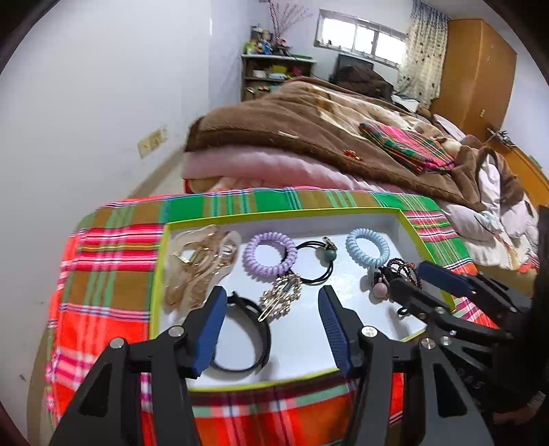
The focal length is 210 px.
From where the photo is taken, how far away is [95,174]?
0.625 m

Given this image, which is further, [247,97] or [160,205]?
[247,97]

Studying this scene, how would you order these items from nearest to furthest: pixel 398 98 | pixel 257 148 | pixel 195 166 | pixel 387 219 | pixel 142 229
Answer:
pixel 142 229 < pixel 387 219 < pixel 257 148 < pixel 195 166 < pixel 398 98

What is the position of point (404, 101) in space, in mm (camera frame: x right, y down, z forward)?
(1465, -1485, 1628)

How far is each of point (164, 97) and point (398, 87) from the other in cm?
233.0

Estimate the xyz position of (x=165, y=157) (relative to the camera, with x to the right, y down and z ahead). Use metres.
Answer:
(-0.628, -0.469, 1.084)

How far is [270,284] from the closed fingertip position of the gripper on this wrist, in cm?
6.3

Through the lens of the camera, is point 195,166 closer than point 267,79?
Yes

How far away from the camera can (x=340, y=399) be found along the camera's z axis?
0.126 metres

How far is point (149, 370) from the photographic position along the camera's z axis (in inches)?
2.42

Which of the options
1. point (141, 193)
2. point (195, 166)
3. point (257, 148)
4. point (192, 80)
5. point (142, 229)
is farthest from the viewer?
point (192, 80)

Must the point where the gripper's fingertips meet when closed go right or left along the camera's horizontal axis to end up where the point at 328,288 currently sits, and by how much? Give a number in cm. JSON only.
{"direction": "right", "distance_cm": 3.2}

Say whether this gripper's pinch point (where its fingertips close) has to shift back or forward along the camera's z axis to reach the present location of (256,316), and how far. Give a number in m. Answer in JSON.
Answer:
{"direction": "forward", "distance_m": 0.028}

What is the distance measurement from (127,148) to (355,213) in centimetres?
102.2

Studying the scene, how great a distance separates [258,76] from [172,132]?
1.287 meters

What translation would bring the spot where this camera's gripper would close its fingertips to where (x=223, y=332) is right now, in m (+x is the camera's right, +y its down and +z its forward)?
(-0.039, 0.045, 0.029)

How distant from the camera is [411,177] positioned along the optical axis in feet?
1.409

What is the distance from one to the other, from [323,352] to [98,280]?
23.6 centimetres

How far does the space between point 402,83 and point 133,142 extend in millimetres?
2606

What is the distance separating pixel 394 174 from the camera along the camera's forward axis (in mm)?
414

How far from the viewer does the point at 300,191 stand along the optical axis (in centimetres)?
28.3

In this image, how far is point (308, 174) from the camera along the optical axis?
1.278ft

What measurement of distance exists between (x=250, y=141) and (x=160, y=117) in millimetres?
917

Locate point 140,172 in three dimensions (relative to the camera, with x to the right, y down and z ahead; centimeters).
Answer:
(-67.7, -32.9, 90.4)

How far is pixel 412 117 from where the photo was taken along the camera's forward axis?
3.645 ft

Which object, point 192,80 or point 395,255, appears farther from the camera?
point 192,80

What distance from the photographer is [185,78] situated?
3.144ft
